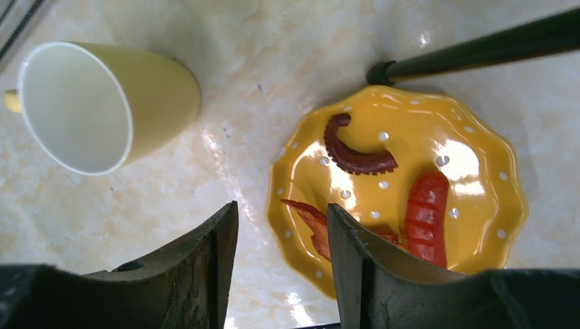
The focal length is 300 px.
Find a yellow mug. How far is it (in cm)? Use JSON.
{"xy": [105, 99], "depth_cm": 22.5}
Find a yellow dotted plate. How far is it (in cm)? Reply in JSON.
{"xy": [423, 126], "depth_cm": 21.7}
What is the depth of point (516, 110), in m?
0.21
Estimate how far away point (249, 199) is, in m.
0.29
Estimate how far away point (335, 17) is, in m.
0.22
